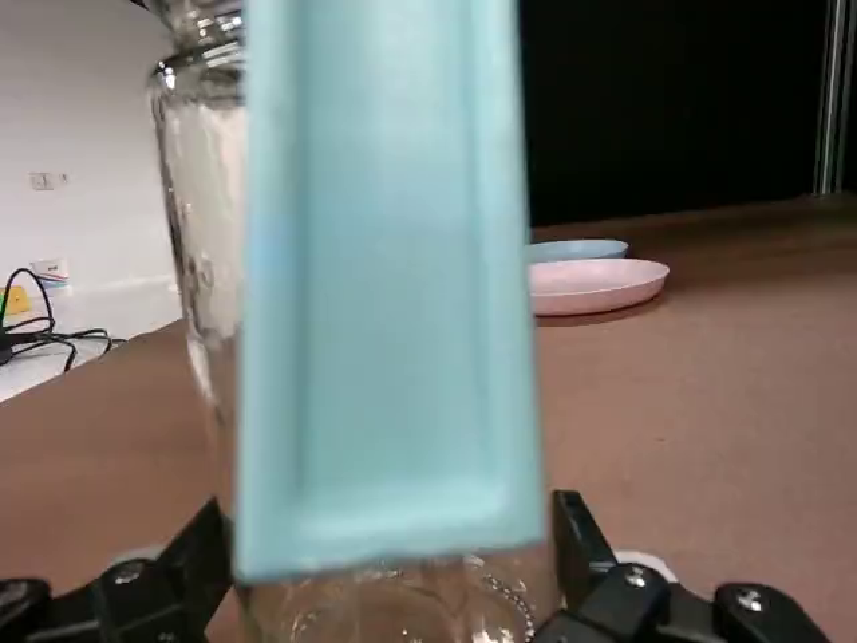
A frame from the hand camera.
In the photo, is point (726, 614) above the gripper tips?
No.
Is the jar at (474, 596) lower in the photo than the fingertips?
Yes.
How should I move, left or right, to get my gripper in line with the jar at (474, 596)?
Confirmed: right.
